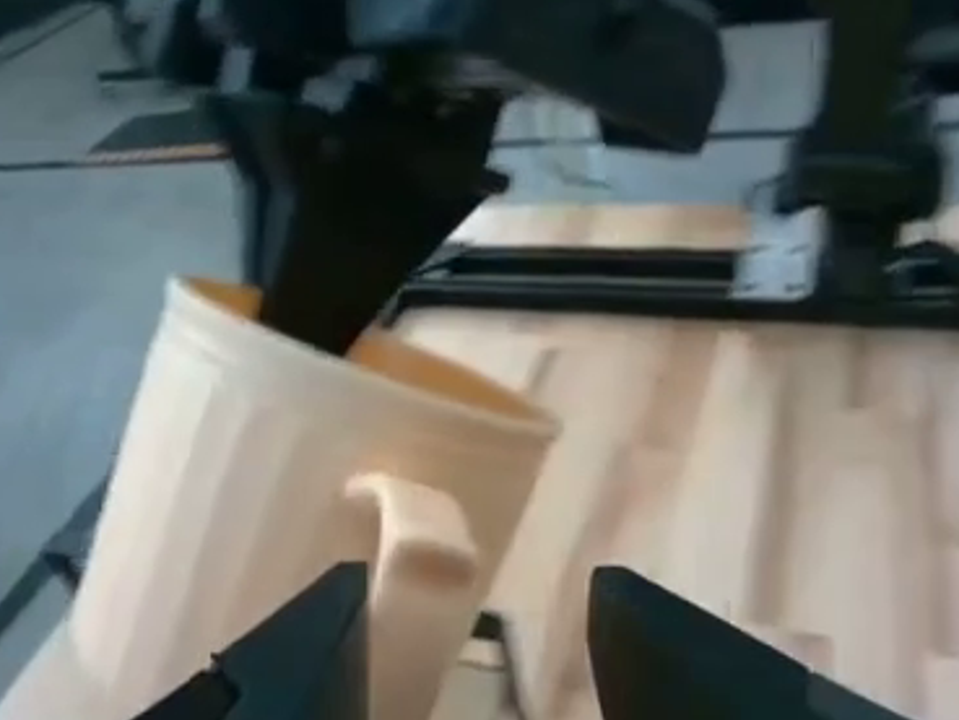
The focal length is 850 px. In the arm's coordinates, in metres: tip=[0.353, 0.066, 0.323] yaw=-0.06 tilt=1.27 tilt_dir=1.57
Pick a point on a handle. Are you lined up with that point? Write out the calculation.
Handle: pixel (411, 562)
Going straight down, the gripper lands: below the image
Gap right in the image ≈ -0.013 m
Gap up in the image ≈ 0.028 m
Image right, in the arm's axes = (cos(yaw), sin(yaw)) = (cos(-0.06), sin(-0.06)) = (0.998, -0.060)
Image up, in the arm's axes = (-sin(yaw), cos(yaw)) = (0.060, 0.998)
Move = gap right × image right + gap up × image up = -0.013 × (0.998, -0.060) + 0.028 × (0.060, 0.998) = (-0.011, 0.029) m
Goal = tip + move = (0.353, 0.066) + (-0.011, 0.029) = (0.342, 0.095) m
Length of the move = √((-0.011)² + 0.029²) = 0.031 m
Lined up (within 0.02 m)? 0.031 ≥ 0.02, so no
